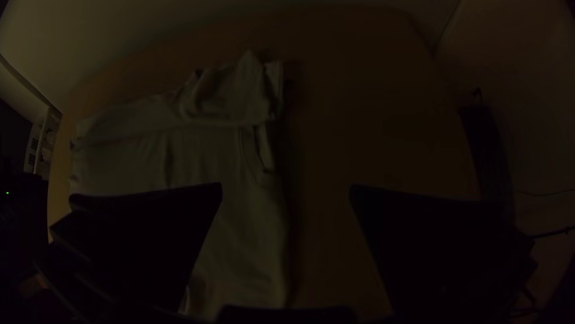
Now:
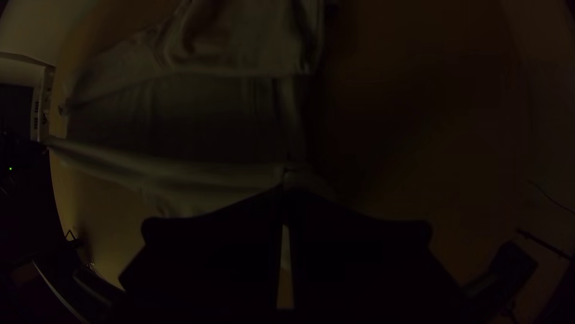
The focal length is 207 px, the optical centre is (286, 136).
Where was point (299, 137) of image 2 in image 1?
[271, 161]
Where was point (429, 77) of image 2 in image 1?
[357, 116]
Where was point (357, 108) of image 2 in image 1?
[308, 142]
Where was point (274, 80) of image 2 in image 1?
[254, 129]
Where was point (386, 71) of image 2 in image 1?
[326, 117]
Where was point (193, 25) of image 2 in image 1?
[202, 93]
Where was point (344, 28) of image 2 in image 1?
[298, 94]
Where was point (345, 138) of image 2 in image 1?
[301, 161]
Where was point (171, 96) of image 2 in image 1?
[183, 141]
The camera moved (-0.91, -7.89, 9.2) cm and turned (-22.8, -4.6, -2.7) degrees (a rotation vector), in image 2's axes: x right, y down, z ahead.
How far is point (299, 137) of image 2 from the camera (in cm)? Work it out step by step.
In image 1: (271, 161)
Lens distortion: small
Without the rotation = (271, 161) rotated by (22.8, 4.6, 2.7) degrees = (288, 77)
Disparity in y = 77 − 137 = -60 px
Pixels from centre = 77 − 136 = -59 px
Depth = (focal length × move down − pixels from centre × move ahead) / disparity = (207 × (-7.89) − (-59) × 9.2) / (-60) = (-1633.23 − (-542.8)) / (-60) = -1090.43 / (-60) = 18.2 cm
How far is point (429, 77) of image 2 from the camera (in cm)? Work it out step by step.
In image 1: (357, 116)
Lens distortion: too large to triangulate
Depth by eye ≈ 16.6 cm
